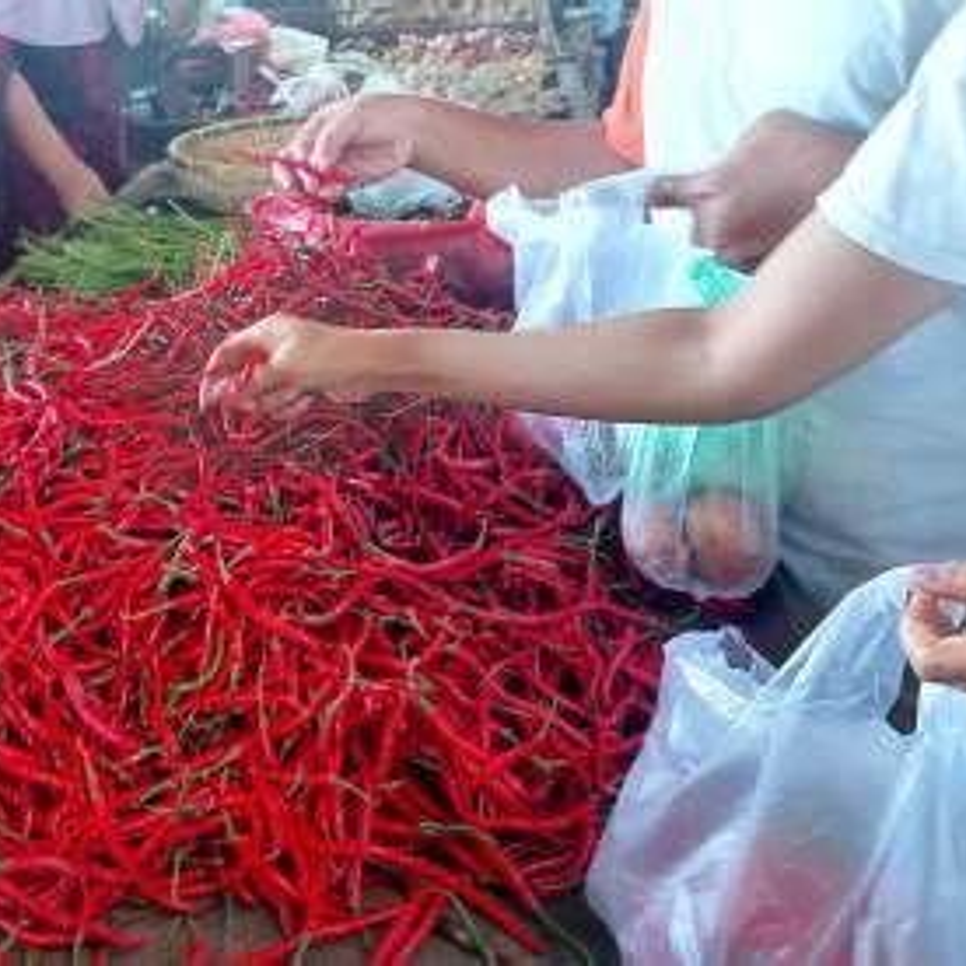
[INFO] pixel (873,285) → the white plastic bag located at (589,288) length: 0.40 metres
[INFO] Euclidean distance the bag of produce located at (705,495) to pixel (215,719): 0.45 metres
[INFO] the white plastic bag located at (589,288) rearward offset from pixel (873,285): 0.37 metres
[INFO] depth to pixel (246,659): 1.69 metres
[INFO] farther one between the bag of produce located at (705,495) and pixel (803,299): the bag of produce located at (705,495)
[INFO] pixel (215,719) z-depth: 1.67 metres
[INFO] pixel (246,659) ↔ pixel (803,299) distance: 0.55 metres
